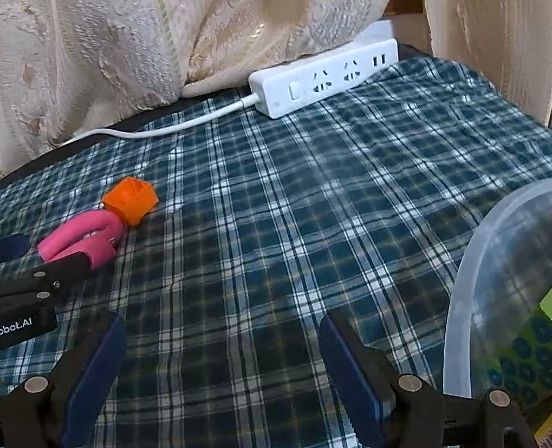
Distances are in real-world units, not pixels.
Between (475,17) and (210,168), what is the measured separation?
1.401 feet

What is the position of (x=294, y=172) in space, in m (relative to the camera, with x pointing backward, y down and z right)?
(-0.247, -0.038, 0.014)

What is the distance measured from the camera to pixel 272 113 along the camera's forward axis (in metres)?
0.312

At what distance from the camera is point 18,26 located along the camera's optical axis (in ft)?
0.843

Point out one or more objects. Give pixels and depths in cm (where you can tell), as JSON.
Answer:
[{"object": "white power strip", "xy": [324, 78], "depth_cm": 31.6}, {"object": "block", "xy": [131, 199], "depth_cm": 23.0}, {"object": "clear plastic bowl", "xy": [494, 237]}, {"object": "roller", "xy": [83, 245], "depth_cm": 19.7}, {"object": "green box", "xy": [549, 351]}]

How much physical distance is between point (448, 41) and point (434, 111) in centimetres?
21.7

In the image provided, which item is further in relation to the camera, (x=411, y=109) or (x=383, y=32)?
(x=383, y=32)

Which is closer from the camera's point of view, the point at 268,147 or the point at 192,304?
the point at 192,304

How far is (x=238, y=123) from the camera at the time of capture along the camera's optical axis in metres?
0.324

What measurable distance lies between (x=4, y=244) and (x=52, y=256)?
4.1cm

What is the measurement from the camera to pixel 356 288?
0.169 m

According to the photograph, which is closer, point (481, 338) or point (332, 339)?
point (332, 339)

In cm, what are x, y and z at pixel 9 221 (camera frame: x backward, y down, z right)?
(-28.8, -0.4, -29.6)

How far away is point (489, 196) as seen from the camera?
0.192 m

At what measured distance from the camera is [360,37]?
1.092 feet

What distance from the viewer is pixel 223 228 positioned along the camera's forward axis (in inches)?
8.67

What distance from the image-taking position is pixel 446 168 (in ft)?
0.723

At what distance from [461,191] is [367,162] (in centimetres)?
7.4
